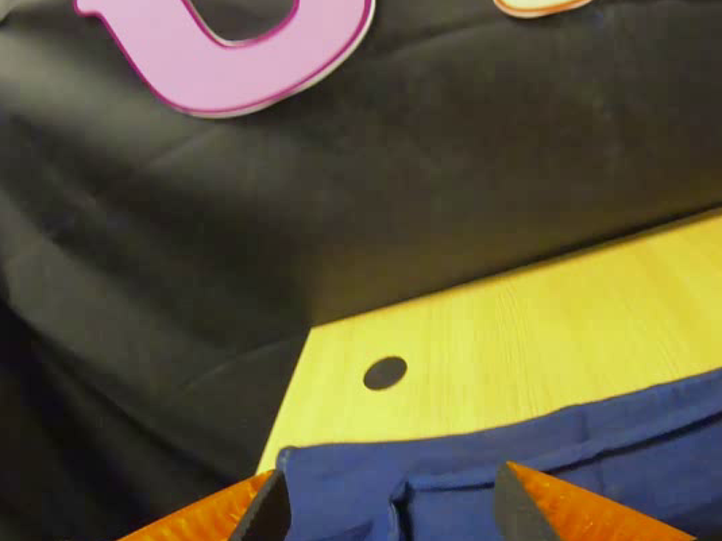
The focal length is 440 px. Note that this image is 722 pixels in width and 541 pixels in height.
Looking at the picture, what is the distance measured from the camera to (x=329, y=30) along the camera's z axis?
1.145 ft

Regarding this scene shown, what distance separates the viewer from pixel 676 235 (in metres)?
0.415

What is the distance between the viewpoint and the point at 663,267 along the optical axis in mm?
387

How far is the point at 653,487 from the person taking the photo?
0.676 ft

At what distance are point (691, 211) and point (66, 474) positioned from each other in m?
0.992

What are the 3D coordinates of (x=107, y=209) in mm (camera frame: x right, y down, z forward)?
(-335, -95, 496)

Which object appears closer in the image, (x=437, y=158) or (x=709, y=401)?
(x=709, y=401)

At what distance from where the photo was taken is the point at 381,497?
12.49 inches

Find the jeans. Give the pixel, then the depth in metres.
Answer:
[711,436], 0.210 metres

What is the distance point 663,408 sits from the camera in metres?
0.256

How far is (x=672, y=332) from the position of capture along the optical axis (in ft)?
1.034

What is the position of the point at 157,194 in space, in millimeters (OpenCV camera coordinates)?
(-248, -107, 478)

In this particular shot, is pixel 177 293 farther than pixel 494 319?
Yes

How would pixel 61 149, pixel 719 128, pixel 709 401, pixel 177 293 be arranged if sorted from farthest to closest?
pixel 177 293 > pixel 61 149 > pixel 719 128 > pixel 709 401

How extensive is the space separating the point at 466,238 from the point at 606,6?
0.339m

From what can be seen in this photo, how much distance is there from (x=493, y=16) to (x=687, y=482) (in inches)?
18.12

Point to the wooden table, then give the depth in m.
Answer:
(603,301), 0.395 m

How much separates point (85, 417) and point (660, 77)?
0.972 m

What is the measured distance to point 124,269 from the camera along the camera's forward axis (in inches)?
21.82
